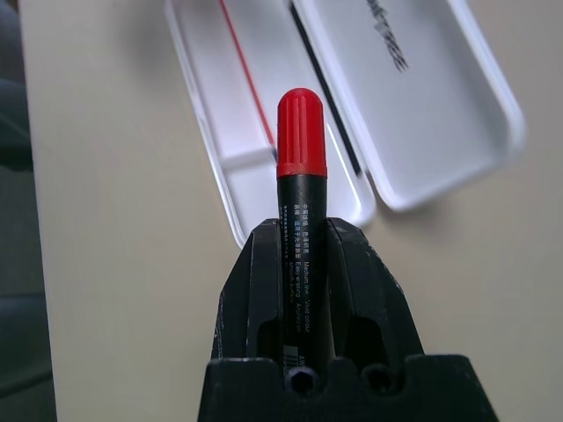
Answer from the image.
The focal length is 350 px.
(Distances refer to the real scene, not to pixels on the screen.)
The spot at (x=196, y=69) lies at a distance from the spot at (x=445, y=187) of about 17.0 centimeters.
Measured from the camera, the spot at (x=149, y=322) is 18.7 centimeters away.
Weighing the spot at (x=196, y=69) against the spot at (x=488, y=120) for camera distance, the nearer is the spot at (x=488, y=120).
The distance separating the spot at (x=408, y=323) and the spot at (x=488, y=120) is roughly 10.9 centimeters.
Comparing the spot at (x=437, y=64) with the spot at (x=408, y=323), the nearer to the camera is the spot at (x=408, y=323).
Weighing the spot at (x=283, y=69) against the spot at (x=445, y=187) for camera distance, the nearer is the spot at (x=445, y=187).
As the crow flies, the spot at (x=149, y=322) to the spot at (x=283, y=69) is 18.1 centimeters.
